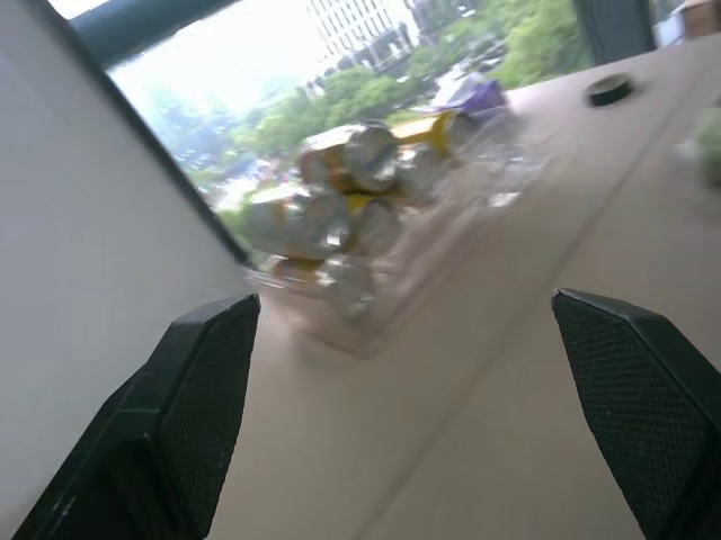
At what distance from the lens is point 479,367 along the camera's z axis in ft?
0.89

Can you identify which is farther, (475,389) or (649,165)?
(649,165)

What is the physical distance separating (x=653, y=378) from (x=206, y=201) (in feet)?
2.27

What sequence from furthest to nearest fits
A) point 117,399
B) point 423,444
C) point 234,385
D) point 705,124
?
point 705,124, point 423,444, point 234,385, point 117,399

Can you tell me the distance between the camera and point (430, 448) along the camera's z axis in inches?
9.65

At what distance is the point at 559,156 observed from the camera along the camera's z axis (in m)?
0.41

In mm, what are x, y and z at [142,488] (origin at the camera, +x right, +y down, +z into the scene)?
(-29, 29, 58)

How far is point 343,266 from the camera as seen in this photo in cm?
32.5

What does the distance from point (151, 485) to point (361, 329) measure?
0.29 meters

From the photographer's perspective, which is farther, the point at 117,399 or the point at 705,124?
the point at 705,124

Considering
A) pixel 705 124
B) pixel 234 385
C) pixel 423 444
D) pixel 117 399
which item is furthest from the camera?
pixel 705 124

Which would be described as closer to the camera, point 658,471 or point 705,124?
point 658,471

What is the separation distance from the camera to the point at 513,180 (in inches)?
15.94

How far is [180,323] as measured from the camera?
0.251 feet

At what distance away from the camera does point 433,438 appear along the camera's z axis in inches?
9.84

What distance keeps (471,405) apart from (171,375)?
21.7 centimetres

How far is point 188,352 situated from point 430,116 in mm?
357

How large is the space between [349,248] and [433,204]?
0.08 m

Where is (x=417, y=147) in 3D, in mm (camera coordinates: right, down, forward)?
(47, -101, 364)

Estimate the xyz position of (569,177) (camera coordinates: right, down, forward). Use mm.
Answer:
(178, -81, 379)

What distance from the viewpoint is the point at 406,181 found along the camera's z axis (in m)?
0.36

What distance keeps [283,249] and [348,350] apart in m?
0.10

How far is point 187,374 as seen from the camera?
66mm
